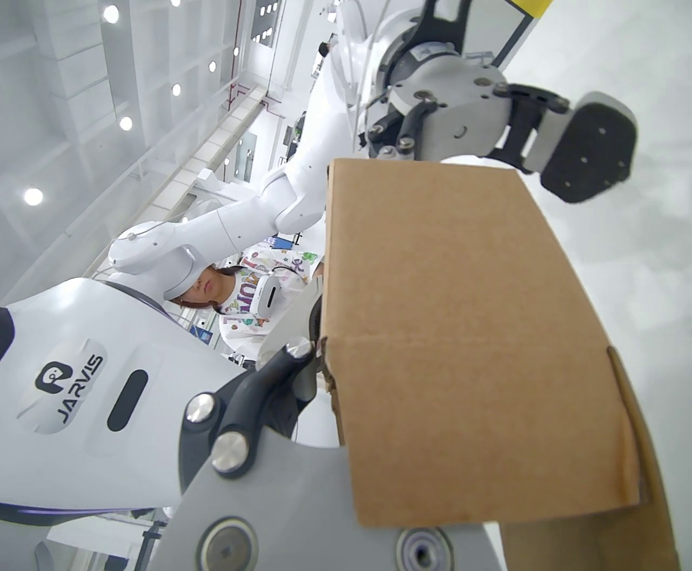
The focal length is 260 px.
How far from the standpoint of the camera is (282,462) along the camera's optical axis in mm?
55

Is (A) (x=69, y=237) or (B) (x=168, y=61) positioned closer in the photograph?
(A) (x=69, y=237)

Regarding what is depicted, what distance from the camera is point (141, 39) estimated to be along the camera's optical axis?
351.8cm

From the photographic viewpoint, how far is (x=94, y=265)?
4.159 metres

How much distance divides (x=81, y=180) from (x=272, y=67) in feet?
15.302

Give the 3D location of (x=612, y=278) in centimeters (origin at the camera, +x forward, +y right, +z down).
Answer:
(20.4, 23.8, 0.8)

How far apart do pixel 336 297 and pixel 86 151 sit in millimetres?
5534

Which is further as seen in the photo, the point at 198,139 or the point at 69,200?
the point at 198,139

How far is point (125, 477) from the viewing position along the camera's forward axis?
26.9 cm

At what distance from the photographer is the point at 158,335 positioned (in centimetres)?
34.9

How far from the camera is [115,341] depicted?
0.298m

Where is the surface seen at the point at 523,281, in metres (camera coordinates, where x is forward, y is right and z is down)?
(0.076, 0.057, 0.004)

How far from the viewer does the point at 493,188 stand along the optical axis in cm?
10.1

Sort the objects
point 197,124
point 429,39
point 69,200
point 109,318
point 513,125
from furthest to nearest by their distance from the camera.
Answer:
point 197,124 → point 69,200 → point 109,318 → point 429,39 → point 513,125

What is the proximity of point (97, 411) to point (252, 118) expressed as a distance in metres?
7.201

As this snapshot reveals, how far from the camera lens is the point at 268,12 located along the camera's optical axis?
5.219 metres

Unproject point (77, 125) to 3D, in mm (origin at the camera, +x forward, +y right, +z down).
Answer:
(3362, -3750, -2065)

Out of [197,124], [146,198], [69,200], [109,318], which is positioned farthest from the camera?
[197,124]

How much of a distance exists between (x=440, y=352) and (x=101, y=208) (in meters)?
5.749

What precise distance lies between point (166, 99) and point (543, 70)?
20.242 ft

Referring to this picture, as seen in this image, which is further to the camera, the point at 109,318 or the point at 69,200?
the point at 69,200

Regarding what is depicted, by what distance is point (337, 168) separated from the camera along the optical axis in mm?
107
